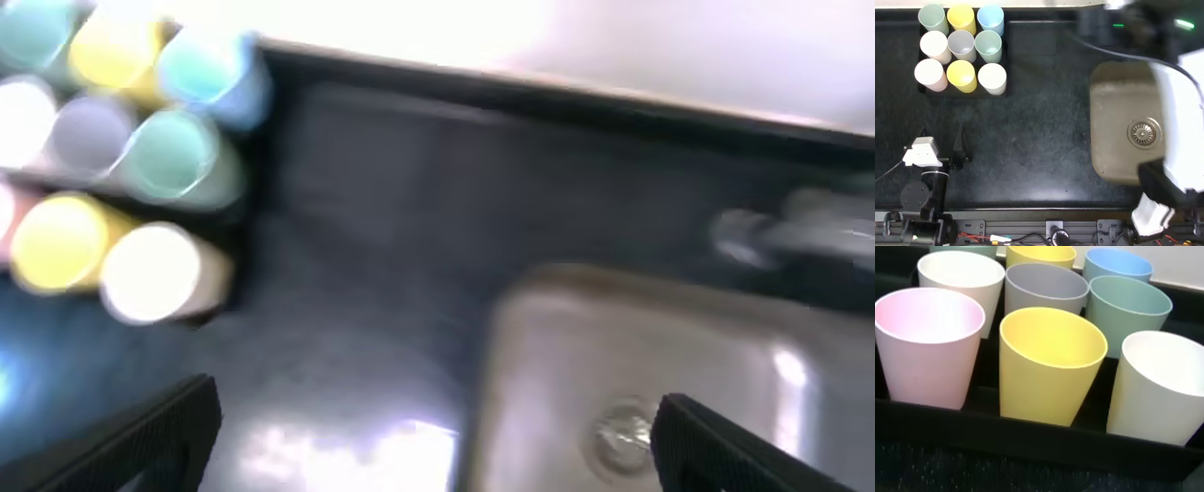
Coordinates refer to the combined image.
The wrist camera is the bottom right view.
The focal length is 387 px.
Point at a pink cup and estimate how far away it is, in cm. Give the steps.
Location: (929, 344)
Edges: (875, 338), (976, 353)
Size in the image = sqrt((976 - 875)**2 + (353 - 338)**2) = 102 px
True size ~ 7.1 cm
Distance = focal length * true size / size in the image = 387 * 7.1 / 102 = 26.9 cm
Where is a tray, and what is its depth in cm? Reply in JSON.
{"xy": [1010, 443], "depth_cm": 28.3}
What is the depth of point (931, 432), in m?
0.279
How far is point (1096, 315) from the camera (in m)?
0.359
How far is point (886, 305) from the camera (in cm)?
28.6
